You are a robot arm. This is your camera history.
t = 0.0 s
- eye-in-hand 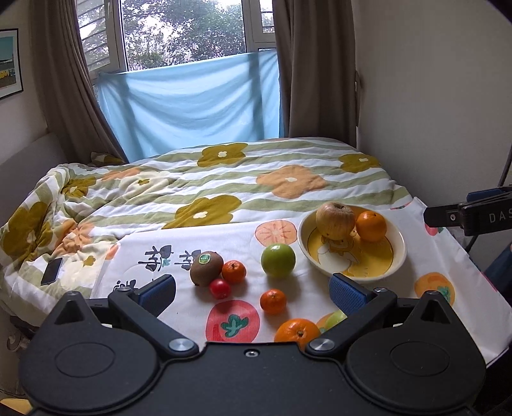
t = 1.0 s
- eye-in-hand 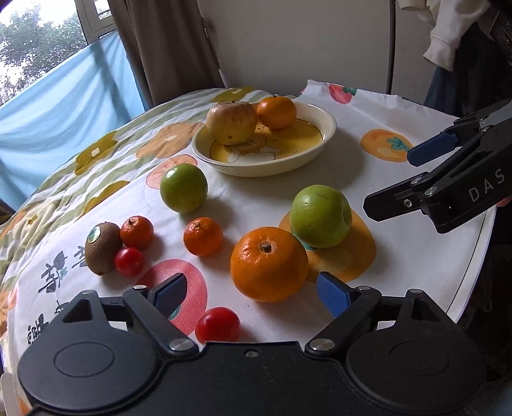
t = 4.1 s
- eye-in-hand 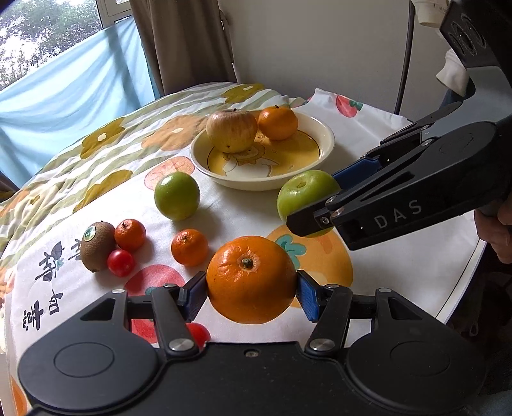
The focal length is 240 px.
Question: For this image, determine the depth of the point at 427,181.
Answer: 6.4 centimeters

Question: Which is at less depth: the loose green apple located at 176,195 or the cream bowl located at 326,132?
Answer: the loose green apple

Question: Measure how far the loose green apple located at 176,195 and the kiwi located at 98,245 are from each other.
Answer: 10.7 centimeters

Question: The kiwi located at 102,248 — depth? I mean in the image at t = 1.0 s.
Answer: 21.3 centimeters

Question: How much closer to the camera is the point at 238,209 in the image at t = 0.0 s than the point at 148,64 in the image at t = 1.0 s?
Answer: 24.7 centimeters

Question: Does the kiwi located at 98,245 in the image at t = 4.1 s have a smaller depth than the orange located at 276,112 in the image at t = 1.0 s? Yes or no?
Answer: yes

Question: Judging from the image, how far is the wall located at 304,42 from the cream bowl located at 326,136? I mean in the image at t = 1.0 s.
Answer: 84.9 centimeters

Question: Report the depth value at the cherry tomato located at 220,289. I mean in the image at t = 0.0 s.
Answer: 33.9 centimeters

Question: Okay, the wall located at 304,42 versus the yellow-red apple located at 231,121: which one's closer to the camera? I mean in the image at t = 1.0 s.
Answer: the yellow-red apple

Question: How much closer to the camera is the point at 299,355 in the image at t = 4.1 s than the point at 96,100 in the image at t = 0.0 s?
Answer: 118.4 centimeters

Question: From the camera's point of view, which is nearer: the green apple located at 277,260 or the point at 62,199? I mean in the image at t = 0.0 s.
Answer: the green apple located at 277,260

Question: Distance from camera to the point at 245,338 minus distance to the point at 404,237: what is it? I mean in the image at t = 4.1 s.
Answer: -3.9 centimeters

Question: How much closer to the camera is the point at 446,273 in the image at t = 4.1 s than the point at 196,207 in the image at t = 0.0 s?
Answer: 70.5 centimeters

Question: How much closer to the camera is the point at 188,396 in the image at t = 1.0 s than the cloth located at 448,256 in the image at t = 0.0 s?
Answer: 28.5 centimeters

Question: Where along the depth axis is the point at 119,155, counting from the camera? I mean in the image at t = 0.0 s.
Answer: 154.4 centimeters

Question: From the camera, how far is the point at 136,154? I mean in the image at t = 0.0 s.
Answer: 160.3 centimeters

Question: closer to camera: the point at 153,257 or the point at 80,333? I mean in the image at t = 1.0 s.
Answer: the point at 80,333

